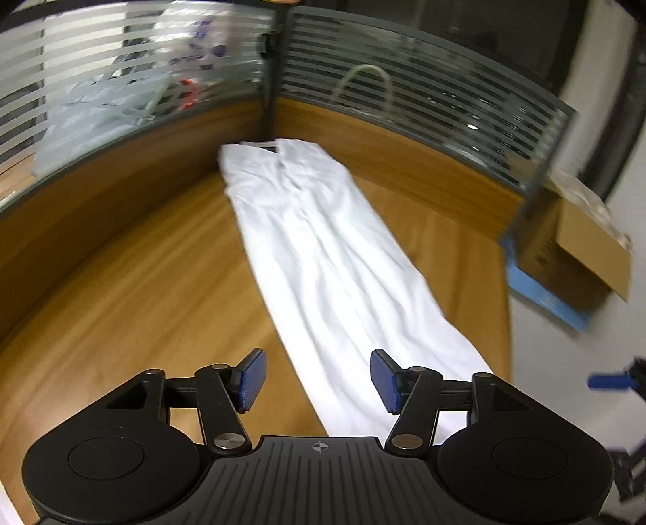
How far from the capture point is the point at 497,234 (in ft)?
1.75

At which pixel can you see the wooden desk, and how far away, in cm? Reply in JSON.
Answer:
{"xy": [141, 282], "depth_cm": 31.9}

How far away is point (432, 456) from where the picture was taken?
56mm

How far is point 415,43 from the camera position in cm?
38.2

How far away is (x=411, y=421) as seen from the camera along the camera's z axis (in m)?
0.07

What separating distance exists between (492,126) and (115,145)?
0.58m

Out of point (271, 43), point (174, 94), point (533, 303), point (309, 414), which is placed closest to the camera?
point (309, 414)

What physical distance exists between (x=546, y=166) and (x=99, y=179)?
0.69 m

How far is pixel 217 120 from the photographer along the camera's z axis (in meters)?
0.44

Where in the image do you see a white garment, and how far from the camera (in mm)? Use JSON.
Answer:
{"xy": [323, 250], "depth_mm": 373}

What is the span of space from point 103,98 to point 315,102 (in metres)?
0.41

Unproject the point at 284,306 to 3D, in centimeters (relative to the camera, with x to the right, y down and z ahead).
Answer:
(-3.6, 2.8, 31.1)

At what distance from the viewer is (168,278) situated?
1.097 ft

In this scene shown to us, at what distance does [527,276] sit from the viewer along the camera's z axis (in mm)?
591

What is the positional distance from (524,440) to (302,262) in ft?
1.03

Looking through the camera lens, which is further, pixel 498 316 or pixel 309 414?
pixel 498 316

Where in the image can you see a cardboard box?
(585, 242)

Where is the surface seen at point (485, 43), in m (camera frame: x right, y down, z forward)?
(0.268, -0.384, 0.324)

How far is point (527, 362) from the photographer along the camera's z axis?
72.7 cm
